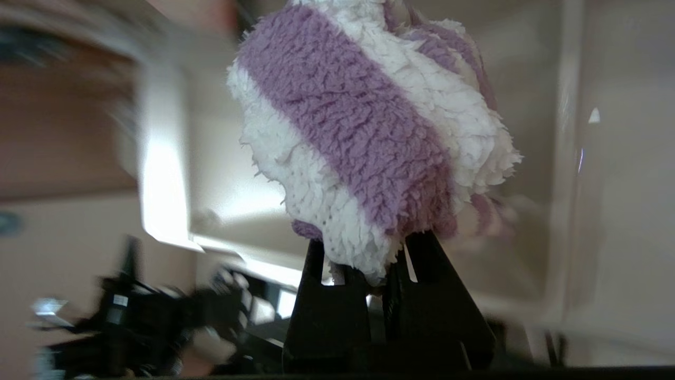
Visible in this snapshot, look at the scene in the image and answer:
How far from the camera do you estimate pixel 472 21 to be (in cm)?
36.6

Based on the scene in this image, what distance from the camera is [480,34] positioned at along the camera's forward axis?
369 millimetres

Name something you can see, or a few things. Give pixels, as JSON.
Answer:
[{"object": "towel", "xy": [369, 136]}]

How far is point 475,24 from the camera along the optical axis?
366 mm
